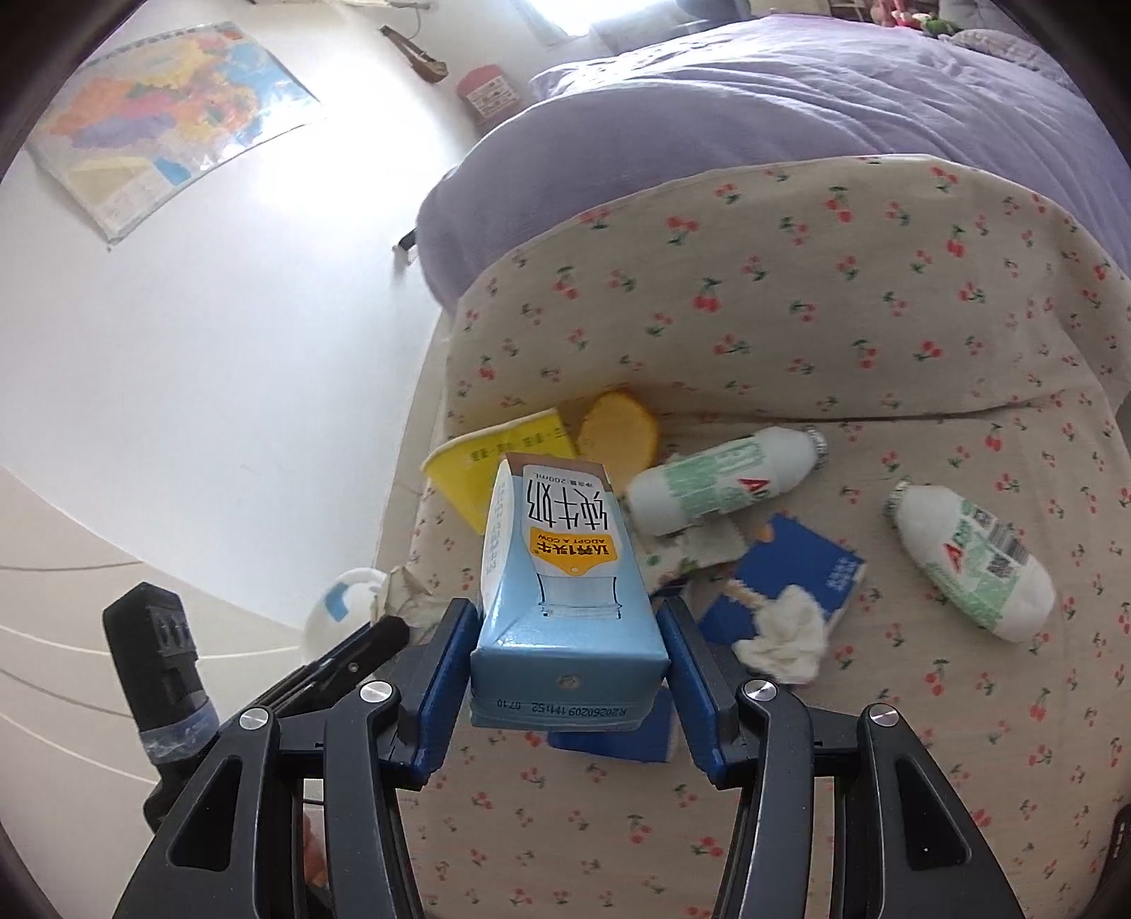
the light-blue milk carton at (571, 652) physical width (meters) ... 0.047
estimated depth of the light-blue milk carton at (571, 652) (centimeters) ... 9.9
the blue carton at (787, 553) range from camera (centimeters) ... 19.7
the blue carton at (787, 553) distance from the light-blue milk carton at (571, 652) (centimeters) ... 14.7
